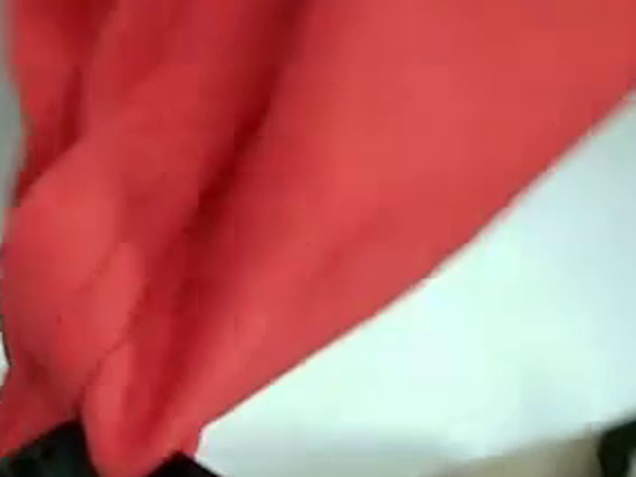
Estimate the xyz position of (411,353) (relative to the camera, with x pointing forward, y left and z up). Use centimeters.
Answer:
(22.0, -2.0, -2.5)

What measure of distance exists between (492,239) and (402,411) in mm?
43

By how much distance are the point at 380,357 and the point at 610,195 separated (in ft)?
0.18

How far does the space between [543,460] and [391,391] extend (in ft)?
0.15

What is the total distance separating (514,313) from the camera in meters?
0.22

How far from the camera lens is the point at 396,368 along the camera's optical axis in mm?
221

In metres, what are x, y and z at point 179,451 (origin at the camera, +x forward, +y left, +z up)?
(0.130, 0.018, -0.028)

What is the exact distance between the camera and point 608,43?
0.602 ft

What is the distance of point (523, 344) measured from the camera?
0.741ft

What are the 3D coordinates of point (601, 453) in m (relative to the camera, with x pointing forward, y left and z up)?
(0.246, -0.066, -0.051)

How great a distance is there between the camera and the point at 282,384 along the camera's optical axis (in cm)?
21.6

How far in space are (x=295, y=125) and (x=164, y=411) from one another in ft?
0.16

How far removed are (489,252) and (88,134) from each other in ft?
0.31

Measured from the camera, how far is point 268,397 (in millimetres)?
217

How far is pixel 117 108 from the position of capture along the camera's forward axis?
155mm

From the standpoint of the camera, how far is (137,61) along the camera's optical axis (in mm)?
157

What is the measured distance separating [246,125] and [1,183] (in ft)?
0.17

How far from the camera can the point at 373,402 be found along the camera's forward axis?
0.732 ft
